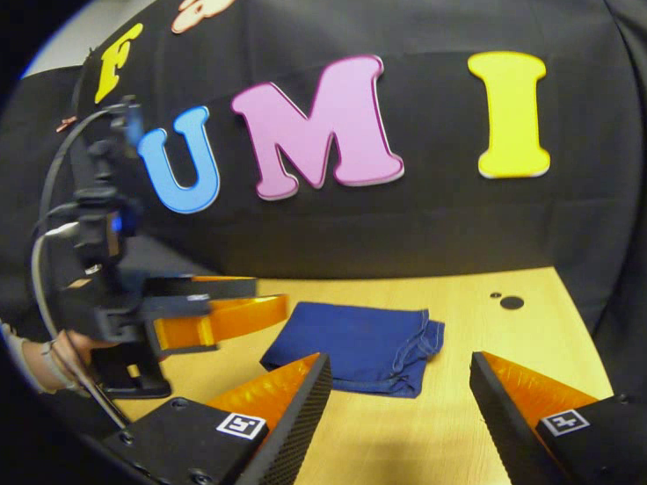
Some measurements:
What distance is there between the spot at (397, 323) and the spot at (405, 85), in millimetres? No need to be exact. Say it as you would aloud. Five hundred thirty-two millimetres.
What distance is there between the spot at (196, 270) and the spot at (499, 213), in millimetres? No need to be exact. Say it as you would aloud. Nine hundred sixty-nine millimetres.
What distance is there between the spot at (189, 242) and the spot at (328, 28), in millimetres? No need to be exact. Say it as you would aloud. Seven hundred ninety-eight millimetres.
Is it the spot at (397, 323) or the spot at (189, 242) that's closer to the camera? The spot at (397, 323).
